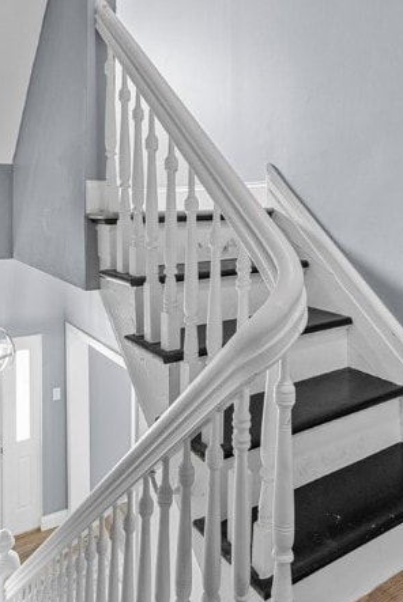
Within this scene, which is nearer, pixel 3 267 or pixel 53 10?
pixel 53 10

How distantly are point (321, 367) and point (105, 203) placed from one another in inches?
38.9

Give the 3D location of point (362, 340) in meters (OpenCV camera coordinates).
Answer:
(0.59, 0.14, 2.07)

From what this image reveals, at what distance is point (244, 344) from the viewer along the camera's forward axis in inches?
40.7

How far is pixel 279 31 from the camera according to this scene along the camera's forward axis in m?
2.42

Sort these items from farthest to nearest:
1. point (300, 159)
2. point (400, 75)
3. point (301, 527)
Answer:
point (300, 159) > point (400, 75) > point (301, 527)

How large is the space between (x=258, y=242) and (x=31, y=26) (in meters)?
1.51

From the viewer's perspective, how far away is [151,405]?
176 centimetres

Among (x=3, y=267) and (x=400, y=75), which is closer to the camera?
(x=400, y=75)

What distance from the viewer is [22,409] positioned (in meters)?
5.58

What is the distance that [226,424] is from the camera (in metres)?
1.68

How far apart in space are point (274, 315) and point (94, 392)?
4.83 meters

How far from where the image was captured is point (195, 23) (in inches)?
118

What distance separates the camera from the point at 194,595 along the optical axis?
2408mm

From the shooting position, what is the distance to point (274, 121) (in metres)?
2.50

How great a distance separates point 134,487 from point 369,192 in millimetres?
1352

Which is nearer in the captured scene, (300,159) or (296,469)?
(296,469)

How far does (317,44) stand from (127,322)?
1.41 meters

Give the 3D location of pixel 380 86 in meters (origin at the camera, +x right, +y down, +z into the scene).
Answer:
(0.66, -0.80, 1.98)

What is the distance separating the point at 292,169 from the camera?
242 centimetres

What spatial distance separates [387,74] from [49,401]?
15.3 feet

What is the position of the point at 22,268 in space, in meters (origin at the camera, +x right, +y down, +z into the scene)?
(-1.72, -0.32, 5.21)

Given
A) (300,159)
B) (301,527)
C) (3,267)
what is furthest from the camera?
(3,267)
